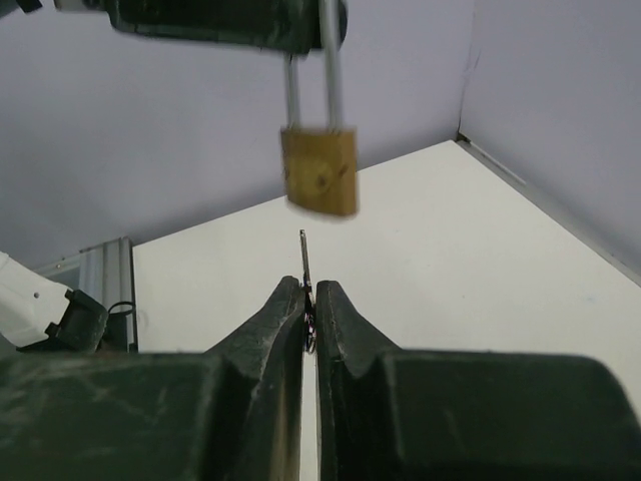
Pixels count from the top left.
What's the z-distance of the point at (21, 167) from the camera (inches)? Digits only. -> 24.1
Checking: how far is the point at (592, 336) from the point at (250, 461) (inches)? Digits only. -> 23.6
Does the camera see the point at (442, 229) at a greater distance than the point at (493, 156)? -> no
what depth is the point at (250, 461) at
[inches] Digits only. -> 1.8
Depth estimate for the point at (354, 107), please. [inches] Digits only. -> 29.8
What is the distance between the camera and the point at (369, 139) (inches)? Digits only. -> 32.2
Distance of the point at (592, 336) from the lens (inches)? Digits only. -> 20.0
